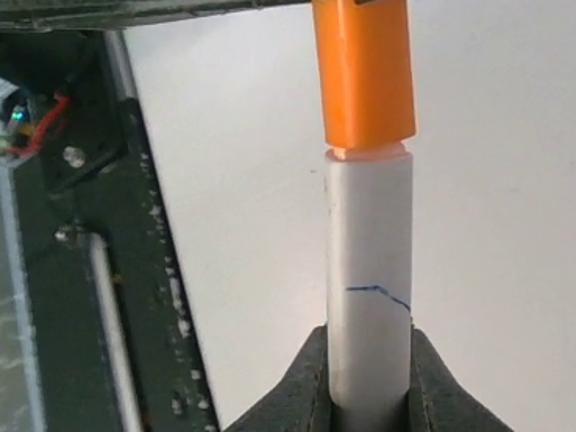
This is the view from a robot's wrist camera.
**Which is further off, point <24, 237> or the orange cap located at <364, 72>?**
point <24, 237>

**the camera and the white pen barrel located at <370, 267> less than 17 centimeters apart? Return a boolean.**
true

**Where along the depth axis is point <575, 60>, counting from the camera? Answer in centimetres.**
32.8

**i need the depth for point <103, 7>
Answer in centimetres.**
8.9

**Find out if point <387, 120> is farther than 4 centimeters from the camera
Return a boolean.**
true

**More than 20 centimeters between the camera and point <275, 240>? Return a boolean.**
true

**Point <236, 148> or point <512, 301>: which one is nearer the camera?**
point <512, 301>

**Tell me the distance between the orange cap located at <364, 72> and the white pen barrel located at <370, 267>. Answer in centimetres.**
2.8

